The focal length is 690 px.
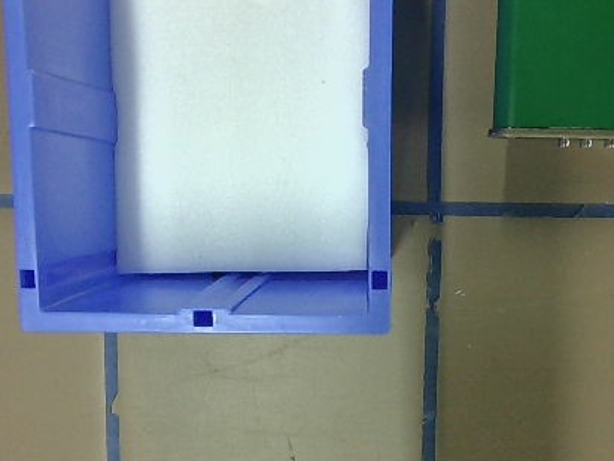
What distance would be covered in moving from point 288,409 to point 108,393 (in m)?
0.138

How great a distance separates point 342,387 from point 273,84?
22.3 cm

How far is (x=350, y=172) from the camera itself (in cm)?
46.6

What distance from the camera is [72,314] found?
0.389 meters

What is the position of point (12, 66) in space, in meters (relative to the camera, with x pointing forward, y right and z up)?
(0.379, -0.153, 0.085)

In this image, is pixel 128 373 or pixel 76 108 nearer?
pixel 76 108

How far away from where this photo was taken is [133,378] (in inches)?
20.81

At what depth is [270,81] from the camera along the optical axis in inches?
18.44

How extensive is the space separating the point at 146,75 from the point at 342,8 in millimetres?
137

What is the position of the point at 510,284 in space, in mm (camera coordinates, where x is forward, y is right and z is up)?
(489, 147, -39)

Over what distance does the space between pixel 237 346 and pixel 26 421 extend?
176 millimetres

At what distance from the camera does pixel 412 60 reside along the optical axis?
0.486 metres

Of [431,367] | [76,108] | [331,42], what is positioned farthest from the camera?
[431,367]

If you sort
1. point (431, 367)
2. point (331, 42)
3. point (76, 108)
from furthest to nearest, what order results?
point (431, 367)
point (331, 42)
point (76, 108)

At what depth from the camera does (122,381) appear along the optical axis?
1.738ft

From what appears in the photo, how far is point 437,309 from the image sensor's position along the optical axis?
0.497 meters

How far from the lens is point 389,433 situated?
50.8 cm

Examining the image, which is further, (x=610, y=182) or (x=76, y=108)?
(x=610, y=182)

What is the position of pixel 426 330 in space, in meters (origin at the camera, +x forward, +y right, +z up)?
(0.499, 0.088, -0.073)

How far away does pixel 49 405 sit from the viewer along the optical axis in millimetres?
538

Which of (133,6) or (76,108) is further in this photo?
(133,6)

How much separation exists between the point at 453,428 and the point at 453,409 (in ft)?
0.049

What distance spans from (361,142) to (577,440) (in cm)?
27.2
